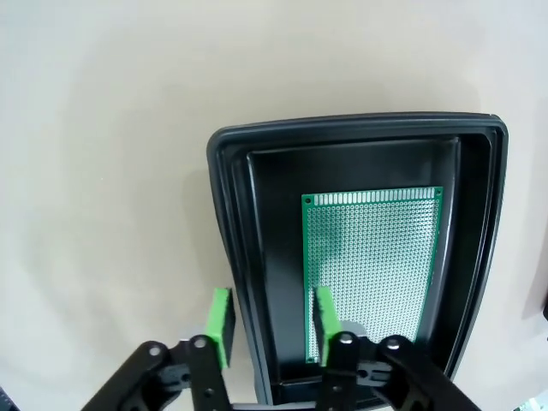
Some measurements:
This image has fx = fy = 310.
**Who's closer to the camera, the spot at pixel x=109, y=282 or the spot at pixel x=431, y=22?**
spot at pixel x=431, y=22

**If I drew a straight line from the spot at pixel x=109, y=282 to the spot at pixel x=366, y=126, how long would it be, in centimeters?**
16.7

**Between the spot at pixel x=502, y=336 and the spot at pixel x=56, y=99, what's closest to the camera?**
spot at pixel x=56, y=99

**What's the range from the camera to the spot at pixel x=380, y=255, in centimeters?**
16.7

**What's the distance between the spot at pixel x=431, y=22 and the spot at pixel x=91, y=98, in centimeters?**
18.2

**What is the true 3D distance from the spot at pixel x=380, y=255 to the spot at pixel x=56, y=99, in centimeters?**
20.2

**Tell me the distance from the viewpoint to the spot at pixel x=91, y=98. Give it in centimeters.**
13.2

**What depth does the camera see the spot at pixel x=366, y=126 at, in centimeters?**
11.5

